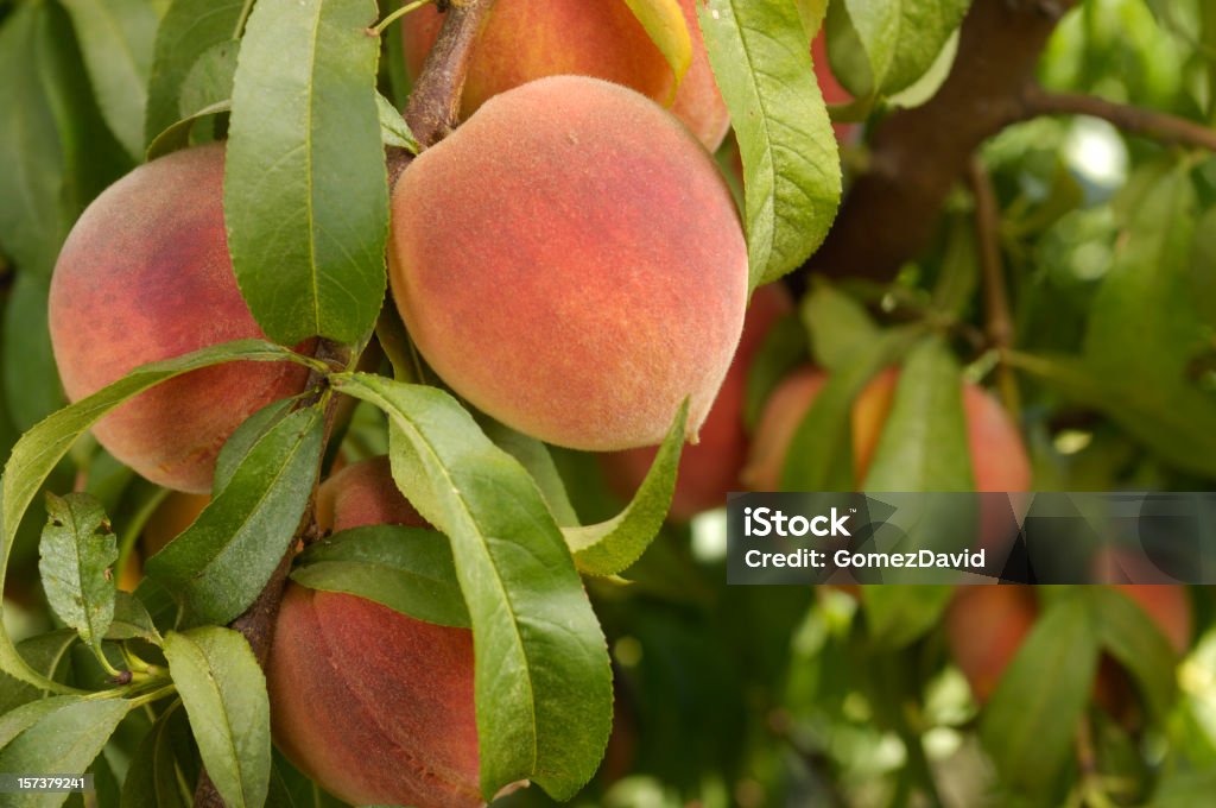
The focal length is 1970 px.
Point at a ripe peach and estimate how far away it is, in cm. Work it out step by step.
Pixel: (571, 265)
Opposite edges: (469, 119), (696, 434)
Apparent size = √((696 − 469)² + (434 − 119)²) = 388 px
Real size ≈ 7.7 cm
Distance = focal length × real size ÷ apparent size = 1970 × 7.7 ÷ 388 = 39.1 cm
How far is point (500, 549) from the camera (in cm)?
36.9
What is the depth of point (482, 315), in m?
0.389
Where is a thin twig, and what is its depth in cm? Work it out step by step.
Pixel: (994, 282)
Opposite edges: (976, 157), (1015, 420)
Apparent size = √((1015 − 976)² + (420 − 157)²) = 266 px
Real size ≈ 10.1 cm
Distance = focal length × real size ÷ apparent size = 1970 × 10.1 ÷ 266 = 74.8 cm
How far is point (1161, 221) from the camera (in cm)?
68.7
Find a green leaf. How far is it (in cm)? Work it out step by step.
Pixel: (245, 523)
Opposite edges: (189, 608), (320, 411)
Apparent size = √((320 − 189)² + (608 − 411)²) = 237 px
Real size ≈ 4.8 cm
Distance = focal length × real size ÷ apparent size = 1970 × 4.8 ÷ 237 = 39.9 cm
